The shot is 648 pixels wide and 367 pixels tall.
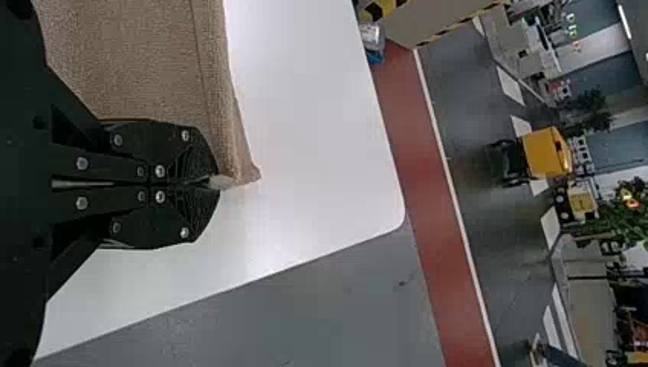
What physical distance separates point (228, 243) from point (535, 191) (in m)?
6.718

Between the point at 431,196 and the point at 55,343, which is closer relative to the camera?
the point at 55,343

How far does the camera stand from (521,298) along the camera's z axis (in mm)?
3659

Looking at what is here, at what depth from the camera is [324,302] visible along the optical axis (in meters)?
1.424

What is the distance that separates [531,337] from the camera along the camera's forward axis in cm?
359.5

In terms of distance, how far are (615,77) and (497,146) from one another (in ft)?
33.745

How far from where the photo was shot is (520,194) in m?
4.898

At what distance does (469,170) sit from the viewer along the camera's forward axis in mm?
3354

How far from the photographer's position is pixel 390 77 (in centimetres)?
247.0

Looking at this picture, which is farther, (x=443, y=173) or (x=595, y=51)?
(x=595, y=51)

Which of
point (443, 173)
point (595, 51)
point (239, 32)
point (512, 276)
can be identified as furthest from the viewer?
point (595, 51)

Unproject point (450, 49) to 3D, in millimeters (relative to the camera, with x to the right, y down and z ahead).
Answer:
(1428, -1562, 3894)

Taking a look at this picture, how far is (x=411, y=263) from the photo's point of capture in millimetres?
2049

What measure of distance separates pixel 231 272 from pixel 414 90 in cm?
273.5

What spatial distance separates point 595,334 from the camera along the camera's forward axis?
646.2cm

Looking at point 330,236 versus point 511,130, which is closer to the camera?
point 330,236

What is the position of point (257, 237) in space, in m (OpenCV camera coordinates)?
(-0.064, 0.050, 0.297)

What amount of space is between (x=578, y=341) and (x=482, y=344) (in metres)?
4.102

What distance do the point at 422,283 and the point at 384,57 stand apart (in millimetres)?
1630

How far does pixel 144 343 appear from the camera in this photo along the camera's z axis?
35.14 inches

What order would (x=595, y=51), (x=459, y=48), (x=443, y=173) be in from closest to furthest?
(x=443, y=173)
(x=459, y=48)
(x=595, y=51)

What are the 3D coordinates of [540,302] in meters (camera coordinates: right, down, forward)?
(2.717, 1.542, 4.229)

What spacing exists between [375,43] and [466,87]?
2393 millimetres
